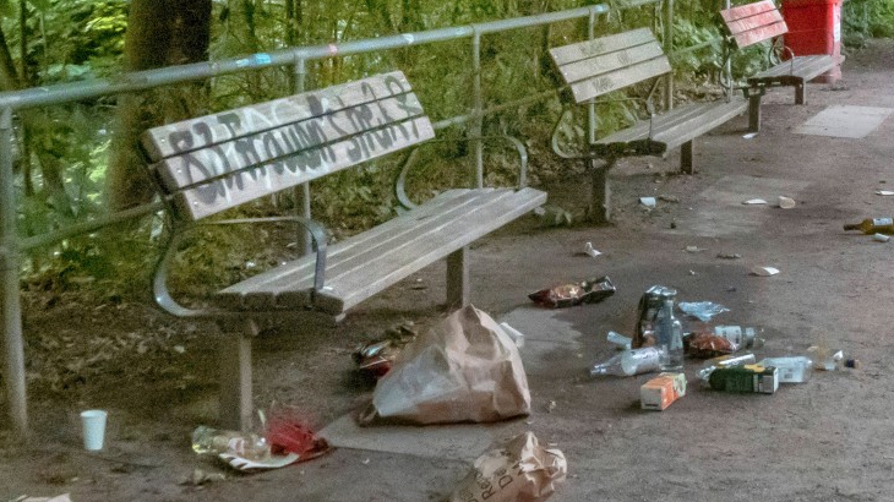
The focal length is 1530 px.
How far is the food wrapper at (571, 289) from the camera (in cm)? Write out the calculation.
Edges: (532, 302), (614, 285)
Physical size ≈ 37.3 cm
Apparent size = √((614 - 532)² + (302 - 285)²) = 84 px
Depth = focal length · physical size / apparent size = 1530 · 37.3 / 84 = 679.4 cm
